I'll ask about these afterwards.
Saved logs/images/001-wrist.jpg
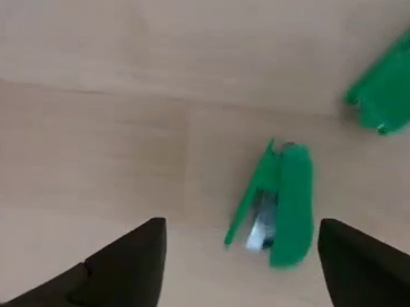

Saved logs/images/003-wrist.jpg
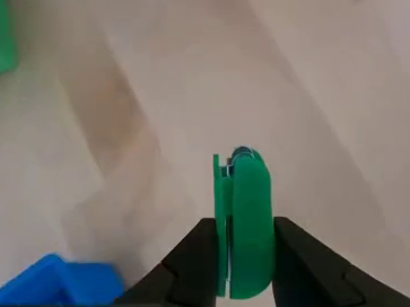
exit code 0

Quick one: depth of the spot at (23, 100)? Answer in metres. About 0.276 m
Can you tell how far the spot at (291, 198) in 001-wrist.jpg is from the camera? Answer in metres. About 0.120 m
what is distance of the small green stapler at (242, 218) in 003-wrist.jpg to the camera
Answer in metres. About 0.099 m
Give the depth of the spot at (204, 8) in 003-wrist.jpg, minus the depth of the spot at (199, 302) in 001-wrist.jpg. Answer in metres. 0.090 m
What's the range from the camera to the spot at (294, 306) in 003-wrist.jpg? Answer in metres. About 0.074 m
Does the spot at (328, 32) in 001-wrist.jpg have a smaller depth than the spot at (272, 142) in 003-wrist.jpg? Yes
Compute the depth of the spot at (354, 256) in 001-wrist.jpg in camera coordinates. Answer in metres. About 0.083 m
